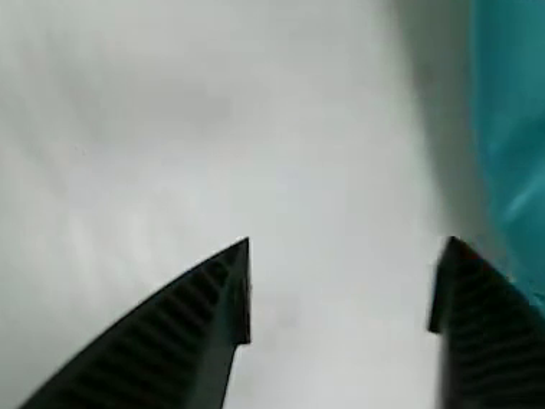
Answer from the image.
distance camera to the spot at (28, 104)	202 mm
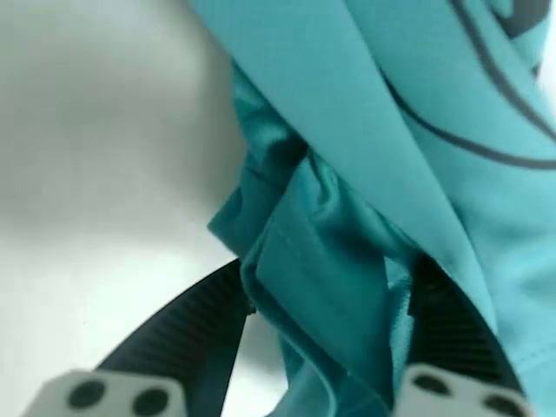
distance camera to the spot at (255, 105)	112 mm
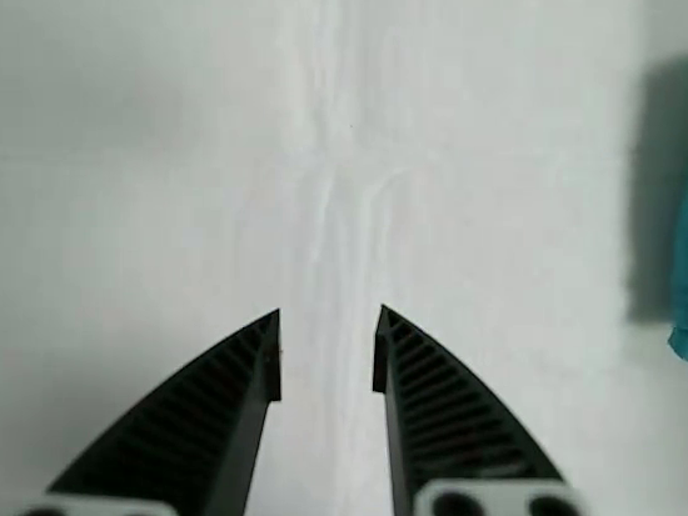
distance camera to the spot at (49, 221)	243 mm
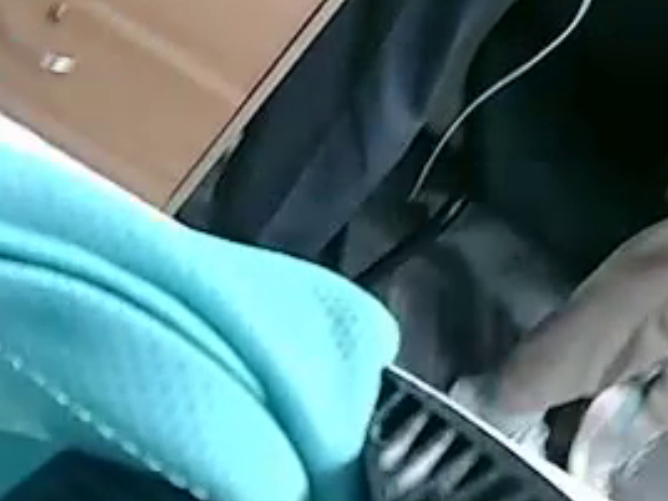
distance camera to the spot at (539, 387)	1780 mm
